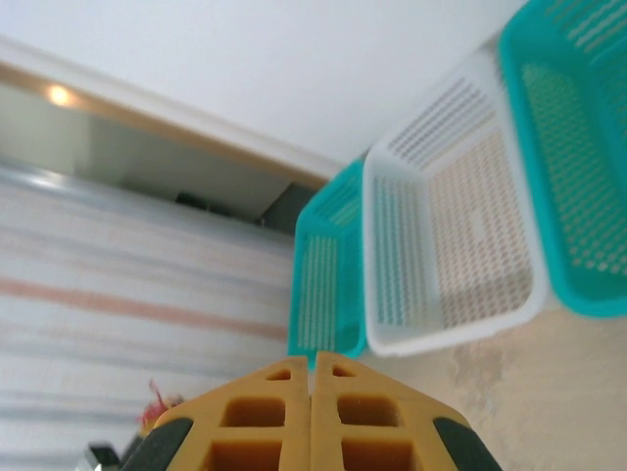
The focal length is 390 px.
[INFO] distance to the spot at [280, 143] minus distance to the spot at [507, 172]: 33.6 cm
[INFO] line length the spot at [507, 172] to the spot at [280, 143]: 48.4 cm
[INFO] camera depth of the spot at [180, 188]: 390.5 cm
